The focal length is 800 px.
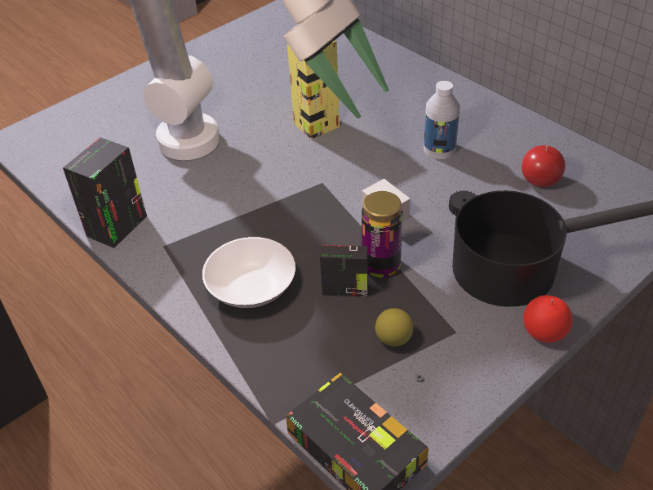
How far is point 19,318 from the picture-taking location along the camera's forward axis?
2474 mm

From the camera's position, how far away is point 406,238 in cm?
137.4

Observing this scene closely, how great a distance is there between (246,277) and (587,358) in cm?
96.0

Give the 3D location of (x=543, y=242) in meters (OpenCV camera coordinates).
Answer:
(0.357, -0.003, 1.327)

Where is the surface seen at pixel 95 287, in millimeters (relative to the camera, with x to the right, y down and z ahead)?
(-733, 134, 2557)

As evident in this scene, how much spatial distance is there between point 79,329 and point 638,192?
168.0 centimetres

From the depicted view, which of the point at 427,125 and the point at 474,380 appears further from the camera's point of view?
the point at 427,125

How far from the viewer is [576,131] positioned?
1.56 meters

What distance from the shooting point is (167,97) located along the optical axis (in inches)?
57.28

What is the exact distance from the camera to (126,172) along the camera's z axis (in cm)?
134.4

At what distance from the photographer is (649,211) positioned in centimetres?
123.5

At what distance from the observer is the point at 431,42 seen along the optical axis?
1.74 meters

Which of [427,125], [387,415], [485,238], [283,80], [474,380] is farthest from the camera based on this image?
[283,80]

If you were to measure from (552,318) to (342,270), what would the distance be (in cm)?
31.9

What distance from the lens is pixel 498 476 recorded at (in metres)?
2.04

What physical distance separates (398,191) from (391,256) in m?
0.16

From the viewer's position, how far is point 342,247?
1.24 meters

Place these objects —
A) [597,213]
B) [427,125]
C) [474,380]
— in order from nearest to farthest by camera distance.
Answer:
[474,380] < [597,213] < [427,125]

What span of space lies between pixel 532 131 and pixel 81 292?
5.155 feet

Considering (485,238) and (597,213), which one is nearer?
(597,213)

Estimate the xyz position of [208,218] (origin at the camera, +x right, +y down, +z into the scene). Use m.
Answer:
(-0.209, -0.047, 1.428)

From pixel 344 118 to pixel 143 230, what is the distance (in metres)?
0.47

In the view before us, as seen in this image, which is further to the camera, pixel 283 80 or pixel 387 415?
pixel 283 80
